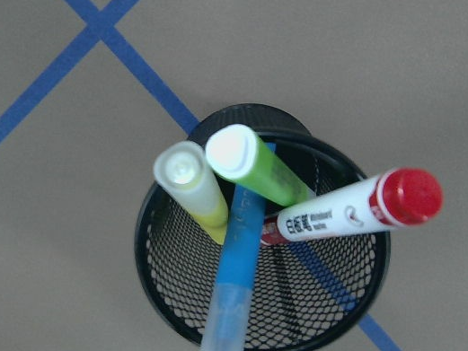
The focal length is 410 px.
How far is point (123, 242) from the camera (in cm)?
25.4
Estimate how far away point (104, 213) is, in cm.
24.9
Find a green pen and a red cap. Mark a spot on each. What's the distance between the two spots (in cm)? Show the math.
Green pen: at (239, 156), depth ~ 11.7 cm
Red cap: at (411, 189), depth ~ 10.2 cm
Gap in the image plane ~ 4.2 cm
Depth gap = 11.7 - 10.2 = 1.5 cm
Straight-line distance = sqrt(gap in the image plane**2 + depth gap**2) = sqrt(4.2**2 + 1.5**2) = 4.5 cm
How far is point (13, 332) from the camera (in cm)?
27.7
